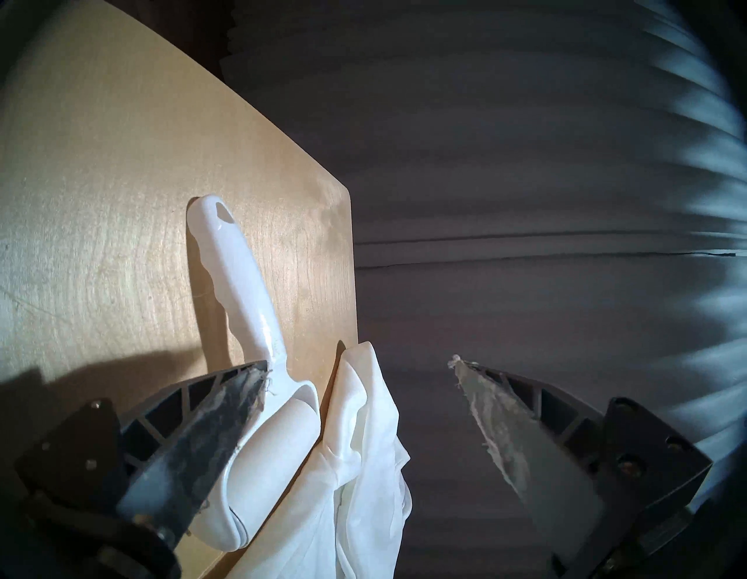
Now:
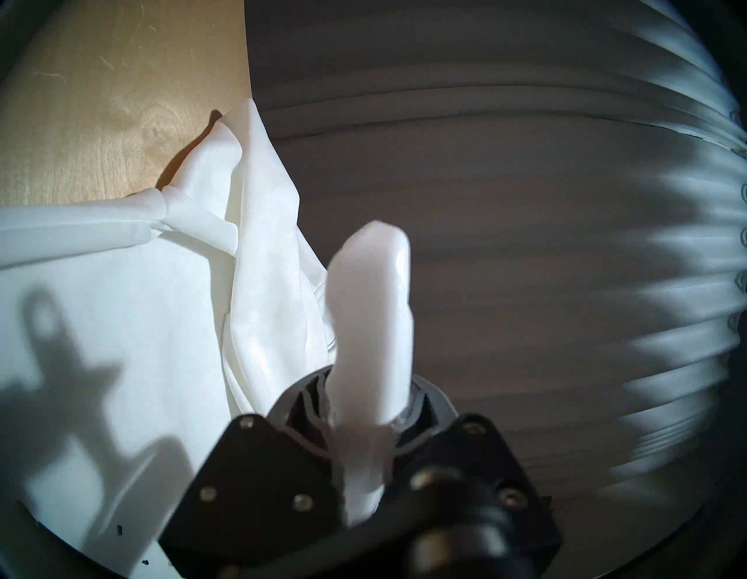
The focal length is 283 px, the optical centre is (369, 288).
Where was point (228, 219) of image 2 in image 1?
[354, 446]
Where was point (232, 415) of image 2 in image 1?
[338, 575]
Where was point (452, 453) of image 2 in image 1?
on the gripper
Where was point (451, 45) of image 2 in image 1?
[505, 198]
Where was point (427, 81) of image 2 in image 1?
[482, 231]
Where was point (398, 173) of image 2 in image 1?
[451, 307]
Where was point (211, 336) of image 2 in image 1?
[332, 526]
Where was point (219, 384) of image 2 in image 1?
[333, 557]
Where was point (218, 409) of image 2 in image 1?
[331, 574]
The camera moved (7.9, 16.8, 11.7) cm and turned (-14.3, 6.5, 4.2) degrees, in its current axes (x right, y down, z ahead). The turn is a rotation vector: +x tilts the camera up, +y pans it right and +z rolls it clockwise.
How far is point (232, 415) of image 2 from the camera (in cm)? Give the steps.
Match in image 1: (338, 575)
Lens distortion: too large to triangulate
Depth ≈ 26.4 cm
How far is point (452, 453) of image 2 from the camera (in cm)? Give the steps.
Match in image 1: it moves with the camera, so can't triangulate
Depth ≈ 6.9 cm
